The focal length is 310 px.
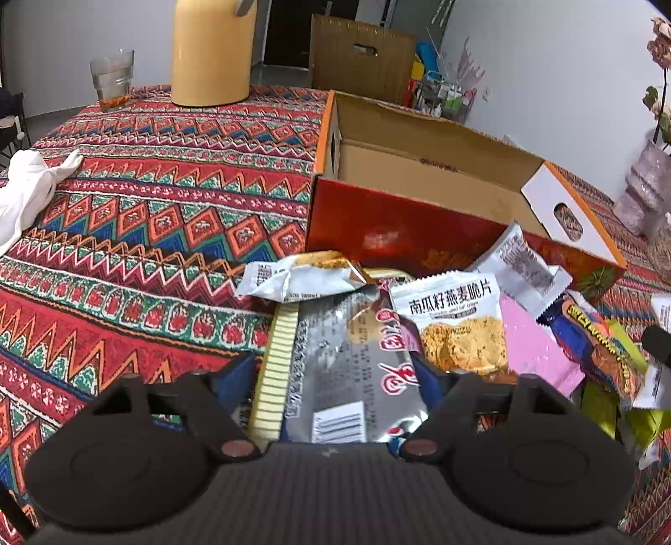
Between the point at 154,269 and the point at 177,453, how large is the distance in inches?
7.30

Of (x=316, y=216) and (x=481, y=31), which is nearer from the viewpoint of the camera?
(x=316, y=216)

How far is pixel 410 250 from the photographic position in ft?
0.720

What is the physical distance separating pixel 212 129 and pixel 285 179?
0.162 m

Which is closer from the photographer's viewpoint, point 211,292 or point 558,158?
point 211,292

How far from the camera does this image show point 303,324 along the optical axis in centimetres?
16.6

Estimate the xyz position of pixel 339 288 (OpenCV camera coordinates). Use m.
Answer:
(0.005, 0.005, 0.171)

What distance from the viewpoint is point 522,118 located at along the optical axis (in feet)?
3.872

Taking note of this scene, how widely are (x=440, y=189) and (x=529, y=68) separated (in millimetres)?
1475

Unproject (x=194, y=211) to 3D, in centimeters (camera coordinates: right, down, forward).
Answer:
(-11.8, -6.0, 25.0)

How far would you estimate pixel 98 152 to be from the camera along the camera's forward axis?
0.300 meters

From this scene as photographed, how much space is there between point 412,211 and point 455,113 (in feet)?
6.369

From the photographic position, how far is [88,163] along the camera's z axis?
284 millimetres

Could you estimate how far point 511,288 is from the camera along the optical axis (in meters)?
0.210

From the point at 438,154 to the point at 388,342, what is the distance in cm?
33.9

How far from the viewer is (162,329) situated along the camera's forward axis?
6.87 inches

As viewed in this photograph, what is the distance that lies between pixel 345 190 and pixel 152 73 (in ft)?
9.761

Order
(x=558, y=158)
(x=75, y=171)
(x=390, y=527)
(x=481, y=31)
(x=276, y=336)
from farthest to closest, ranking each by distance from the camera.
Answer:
(x=481, y=31), (x=558, y=158), (x=75, y=171), (x=276, y=336), (x=390, y=527)

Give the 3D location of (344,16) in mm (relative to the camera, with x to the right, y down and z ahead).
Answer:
(199, -3730, 3272)

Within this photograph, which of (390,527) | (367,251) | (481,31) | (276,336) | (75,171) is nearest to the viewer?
(390,527)

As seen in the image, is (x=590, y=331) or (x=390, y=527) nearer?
(x=390, y=527)

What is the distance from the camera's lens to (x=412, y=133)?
0.368 meters

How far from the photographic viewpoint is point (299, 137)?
1.248 ft
